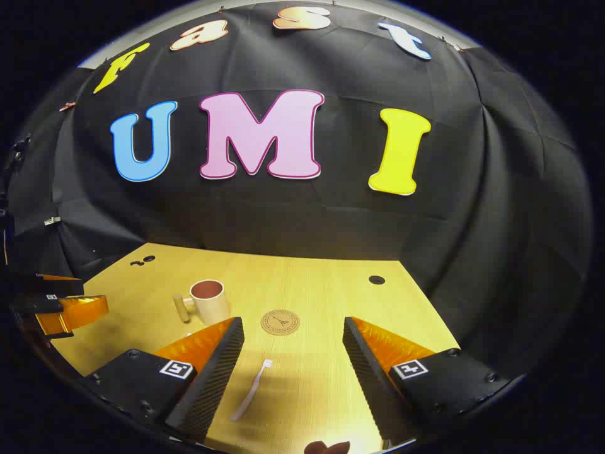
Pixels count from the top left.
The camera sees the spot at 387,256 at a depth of 73 cm.
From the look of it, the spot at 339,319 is 43 cm from the camera.
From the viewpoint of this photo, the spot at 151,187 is 56 cm away.
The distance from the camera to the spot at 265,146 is 53 cm.
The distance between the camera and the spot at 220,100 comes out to 44 cm.
